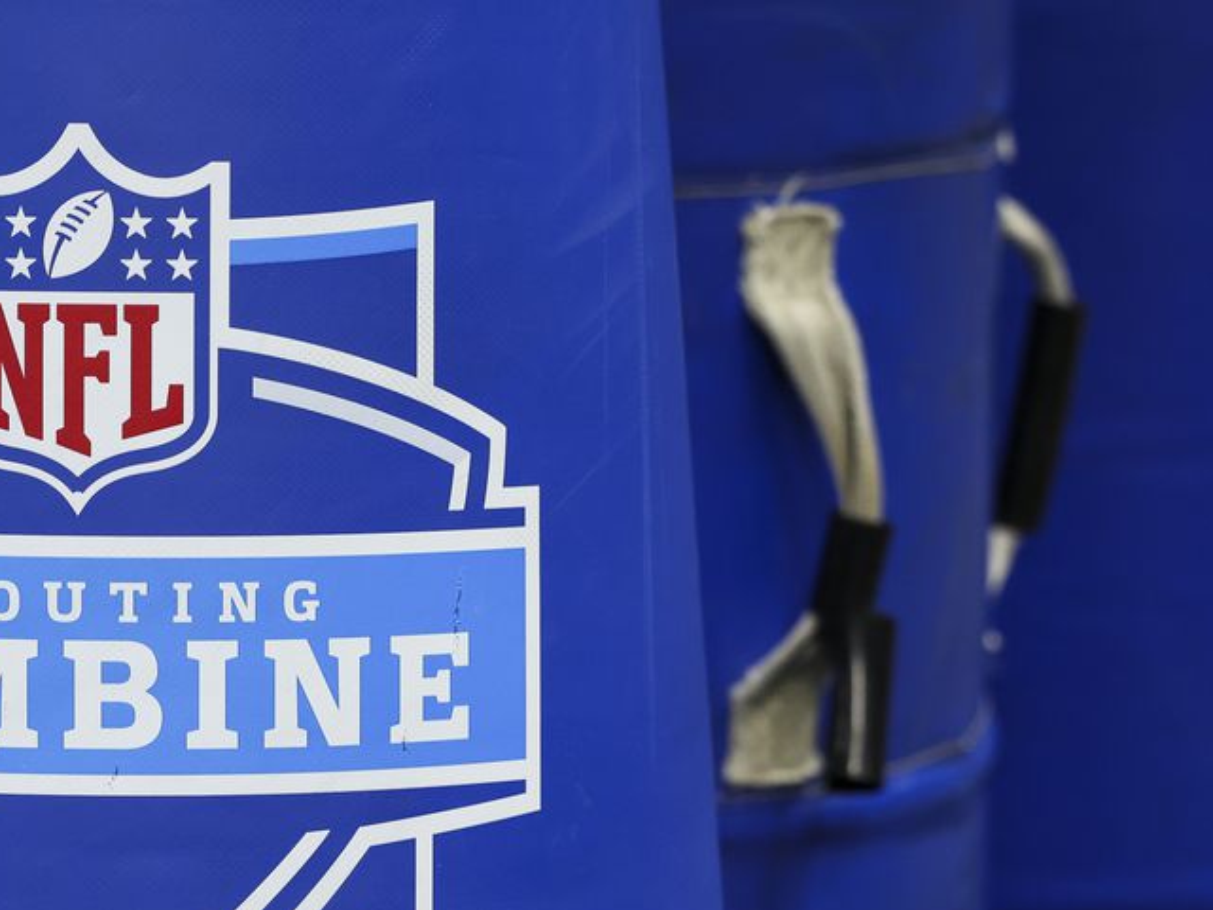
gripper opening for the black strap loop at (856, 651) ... 0.03 m
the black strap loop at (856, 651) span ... 0.11 m
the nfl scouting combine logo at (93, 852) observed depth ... 2.02 m
